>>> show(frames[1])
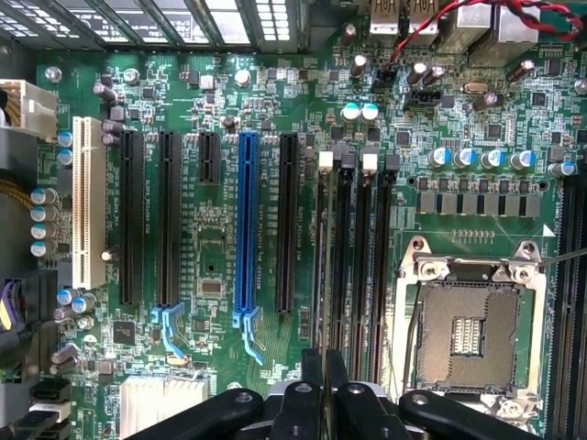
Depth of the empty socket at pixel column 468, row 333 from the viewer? 18.7 cm
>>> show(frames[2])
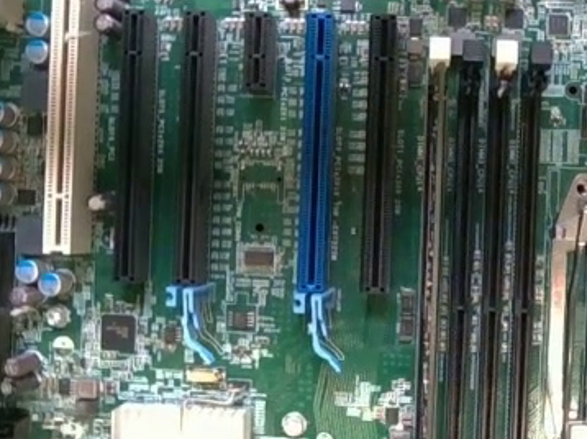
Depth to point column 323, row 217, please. 20.9 cm
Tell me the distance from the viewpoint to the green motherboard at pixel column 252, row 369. 22.1 cm
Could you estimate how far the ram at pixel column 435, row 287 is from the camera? 20.9 cm
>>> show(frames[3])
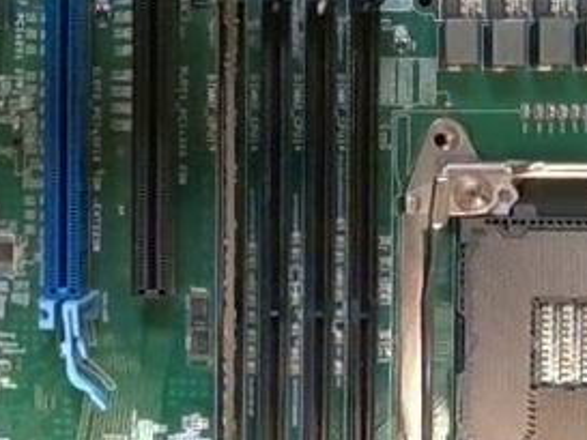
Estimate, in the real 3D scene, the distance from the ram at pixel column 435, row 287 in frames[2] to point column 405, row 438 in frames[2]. 5.2 cm
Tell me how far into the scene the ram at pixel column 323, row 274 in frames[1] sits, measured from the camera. 18.8 cm
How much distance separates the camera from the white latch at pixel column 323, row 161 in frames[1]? 16.8 cm
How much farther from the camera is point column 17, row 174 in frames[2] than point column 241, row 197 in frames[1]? 5.3 cm
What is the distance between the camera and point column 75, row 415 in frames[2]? 23.2 cm
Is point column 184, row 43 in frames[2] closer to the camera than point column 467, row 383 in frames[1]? No
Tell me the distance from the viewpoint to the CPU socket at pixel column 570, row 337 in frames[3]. 20.7 cm
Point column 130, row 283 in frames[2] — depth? 22.9 cm
